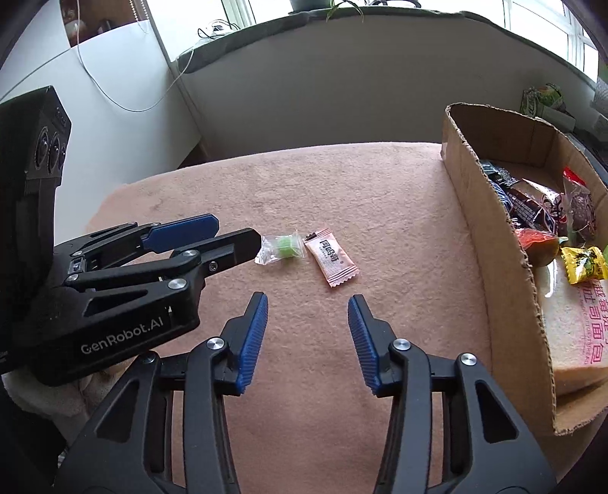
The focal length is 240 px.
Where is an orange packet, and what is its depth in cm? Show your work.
Pixel: (336, 266)
Edges: (318, 263), (342, 249)
Size in the image = sqrt((342 - 318)**2 + (263 - 249)**2) = 28 px
True size ~ 2.0 cm
Depth = focal length * true size / size in the image = 240 * 2.0 / 28 = 17.1 cm
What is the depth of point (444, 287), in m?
0.134
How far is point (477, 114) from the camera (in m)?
0.160
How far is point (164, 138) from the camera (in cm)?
56.2
